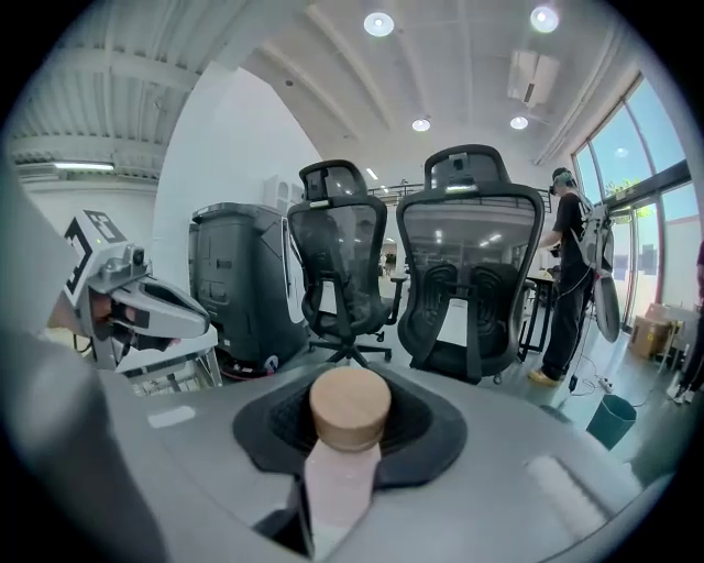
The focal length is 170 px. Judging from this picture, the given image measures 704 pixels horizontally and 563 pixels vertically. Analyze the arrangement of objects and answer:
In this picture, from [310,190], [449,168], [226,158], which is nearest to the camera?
[449,168]

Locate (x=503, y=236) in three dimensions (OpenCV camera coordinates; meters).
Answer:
(0.469, -0.137, 0.398)

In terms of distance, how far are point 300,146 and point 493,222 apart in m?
3.29

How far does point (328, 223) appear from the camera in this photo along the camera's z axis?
701 millimetres

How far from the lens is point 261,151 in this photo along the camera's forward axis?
1821 millimetres

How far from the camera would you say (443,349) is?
52.0cm

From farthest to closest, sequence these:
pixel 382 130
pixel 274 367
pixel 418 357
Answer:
pixel 382 130
pixel 274 367
pixel 418 357

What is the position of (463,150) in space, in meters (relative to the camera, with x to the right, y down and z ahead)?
(0.356, -0.416, 0.384)

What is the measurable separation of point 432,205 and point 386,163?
5.83 metres

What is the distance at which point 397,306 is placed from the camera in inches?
37.85

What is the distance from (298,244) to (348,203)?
1.185 ft

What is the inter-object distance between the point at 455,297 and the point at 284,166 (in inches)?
114.37

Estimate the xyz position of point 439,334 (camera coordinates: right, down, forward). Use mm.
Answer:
(307, 188, 526)

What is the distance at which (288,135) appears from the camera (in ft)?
7.07

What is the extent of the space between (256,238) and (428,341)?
0.94m

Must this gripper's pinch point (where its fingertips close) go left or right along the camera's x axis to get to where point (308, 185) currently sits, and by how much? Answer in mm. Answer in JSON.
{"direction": "left", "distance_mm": 178}

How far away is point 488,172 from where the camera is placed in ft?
1.25

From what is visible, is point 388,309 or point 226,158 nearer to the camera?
point 388,309

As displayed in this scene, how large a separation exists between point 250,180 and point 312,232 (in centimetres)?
190.6

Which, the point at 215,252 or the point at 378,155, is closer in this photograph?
the point at 215,252

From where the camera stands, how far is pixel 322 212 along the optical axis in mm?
683

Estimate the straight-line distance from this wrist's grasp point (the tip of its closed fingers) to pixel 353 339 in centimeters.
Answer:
74.2

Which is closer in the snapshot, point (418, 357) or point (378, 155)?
point (418, 357)

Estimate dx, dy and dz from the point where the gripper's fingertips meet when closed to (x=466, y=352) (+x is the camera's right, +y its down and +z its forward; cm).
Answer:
(38.8, 18.3, 35.3)

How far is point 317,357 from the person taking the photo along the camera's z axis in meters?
1.16

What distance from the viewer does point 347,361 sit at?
1.15 metres

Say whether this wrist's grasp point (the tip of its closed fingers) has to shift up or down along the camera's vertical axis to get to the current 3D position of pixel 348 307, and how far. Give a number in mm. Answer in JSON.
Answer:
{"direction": "down", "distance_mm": 76}
